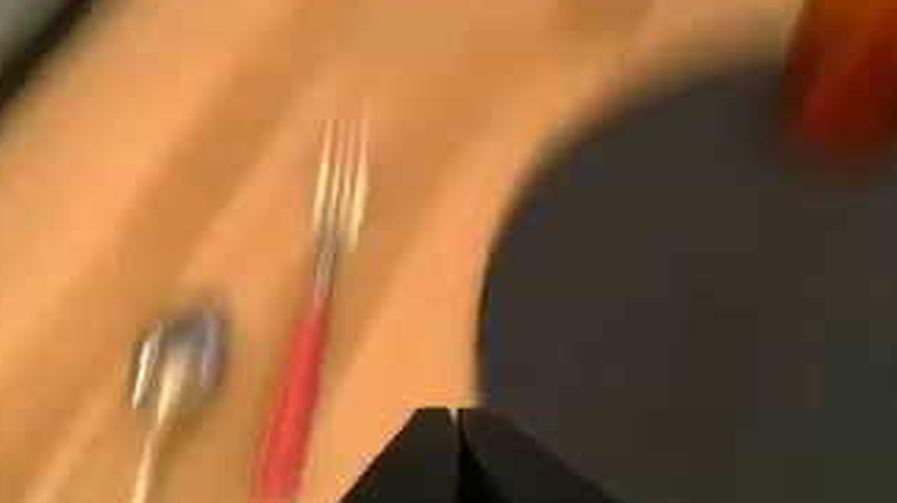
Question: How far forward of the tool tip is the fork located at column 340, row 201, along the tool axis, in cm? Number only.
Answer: 34.1

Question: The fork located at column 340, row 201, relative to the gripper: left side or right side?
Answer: left

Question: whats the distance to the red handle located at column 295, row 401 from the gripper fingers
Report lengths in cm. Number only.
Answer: 29.6

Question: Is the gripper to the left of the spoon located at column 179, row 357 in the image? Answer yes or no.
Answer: No.

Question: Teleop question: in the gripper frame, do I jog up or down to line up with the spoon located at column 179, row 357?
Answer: down

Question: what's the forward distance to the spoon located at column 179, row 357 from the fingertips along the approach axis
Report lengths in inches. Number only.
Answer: 11.6

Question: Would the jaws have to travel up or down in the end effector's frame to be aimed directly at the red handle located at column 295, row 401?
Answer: down

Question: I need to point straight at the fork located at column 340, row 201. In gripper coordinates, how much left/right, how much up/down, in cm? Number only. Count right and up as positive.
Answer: (-1.4, -5.4)

